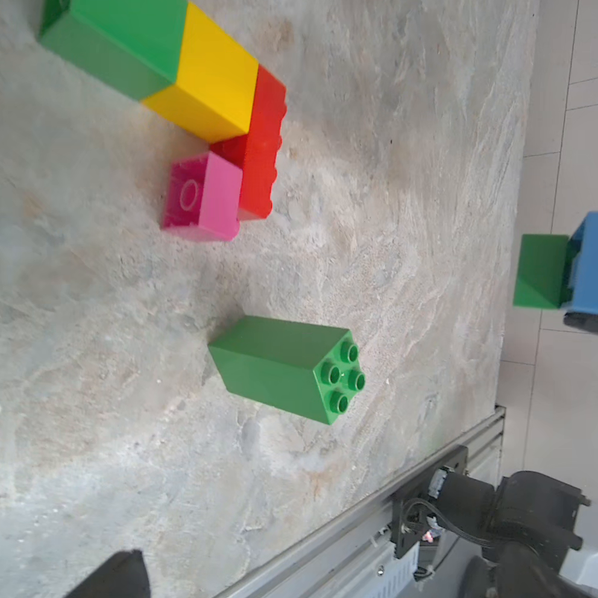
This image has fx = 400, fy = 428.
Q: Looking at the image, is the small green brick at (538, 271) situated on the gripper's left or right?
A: right
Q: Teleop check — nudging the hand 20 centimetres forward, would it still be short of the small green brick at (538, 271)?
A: no
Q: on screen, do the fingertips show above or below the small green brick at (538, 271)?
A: below
